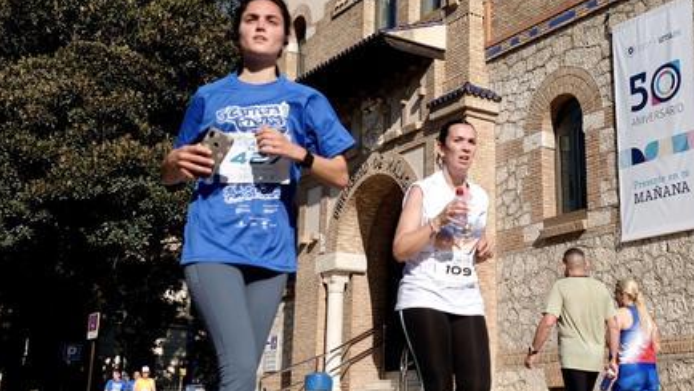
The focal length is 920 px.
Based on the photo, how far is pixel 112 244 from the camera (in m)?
21.8

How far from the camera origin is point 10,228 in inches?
821

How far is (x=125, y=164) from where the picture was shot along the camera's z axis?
21.1 metres

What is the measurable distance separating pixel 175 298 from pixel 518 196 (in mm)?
22048

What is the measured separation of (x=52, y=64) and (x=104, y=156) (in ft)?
8.44

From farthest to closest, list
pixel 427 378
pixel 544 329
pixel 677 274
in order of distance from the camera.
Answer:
pixel 677 274 → pixel 544 329 → pixel 427 378

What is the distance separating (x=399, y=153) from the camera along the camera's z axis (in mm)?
17159

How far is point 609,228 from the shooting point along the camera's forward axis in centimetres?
1250

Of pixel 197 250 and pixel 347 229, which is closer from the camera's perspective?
pixel 197 250

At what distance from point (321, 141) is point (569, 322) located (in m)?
4.01

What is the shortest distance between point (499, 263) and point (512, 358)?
1.52m

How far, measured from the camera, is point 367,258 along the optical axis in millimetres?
18378

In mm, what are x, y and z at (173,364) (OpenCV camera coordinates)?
(-6849, 6764, 38945)

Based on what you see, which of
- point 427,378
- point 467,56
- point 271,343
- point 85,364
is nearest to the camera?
point 427,378

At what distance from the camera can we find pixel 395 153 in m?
17.3

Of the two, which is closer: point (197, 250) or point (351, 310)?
point (197, 250)

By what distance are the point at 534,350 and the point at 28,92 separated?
16.2 metres

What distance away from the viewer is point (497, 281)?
47.5ft

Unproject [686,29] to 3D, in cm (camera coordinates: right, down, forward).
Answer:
(448, -219, 1165)

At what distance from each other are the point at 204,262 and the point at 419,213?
1.47m

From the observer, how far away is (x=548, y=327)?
23.9 ft

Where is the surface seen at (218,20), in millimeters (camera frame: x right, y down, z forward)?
(-3274, -4550, 24207)

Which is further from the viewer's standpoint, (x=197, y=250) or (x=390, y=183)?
(x=390, y=183)
